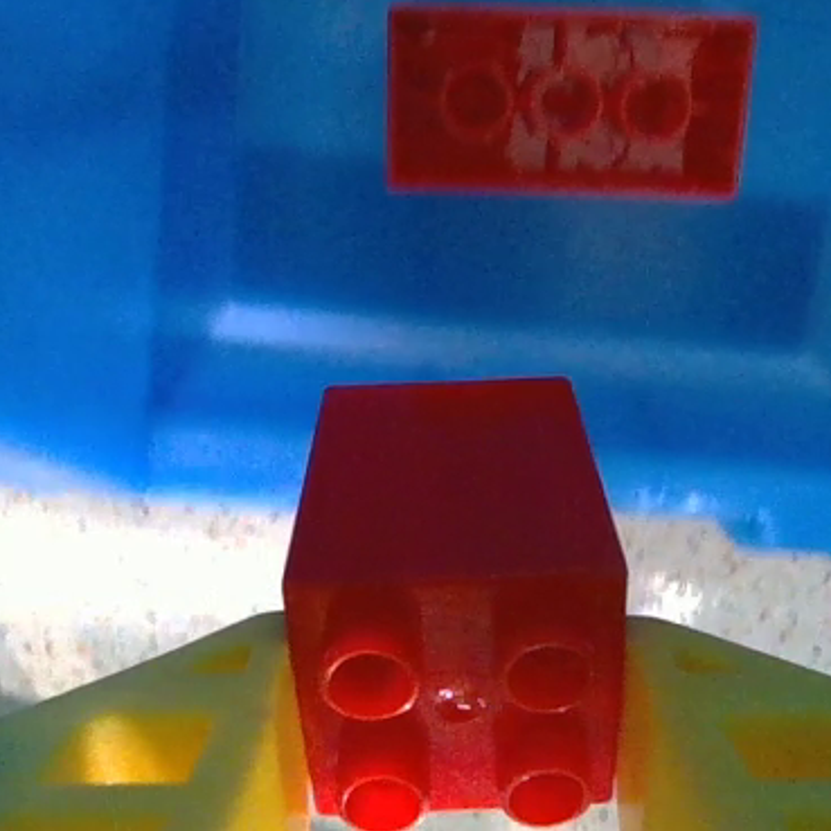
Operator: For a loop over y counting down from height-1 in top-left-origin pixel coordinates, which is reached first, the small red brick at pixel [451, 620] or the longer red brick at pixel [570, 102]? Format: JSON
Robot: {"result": "the small red brick"}
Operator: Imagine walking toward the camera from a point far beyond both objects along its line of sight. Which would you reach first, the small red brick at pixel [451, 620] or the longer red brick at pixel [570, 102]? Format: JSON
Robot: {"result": "the longer red brick"}
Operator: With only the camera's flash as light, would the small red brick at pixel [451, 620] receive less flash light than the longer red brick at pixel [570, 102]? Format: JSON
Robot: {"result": "no"}
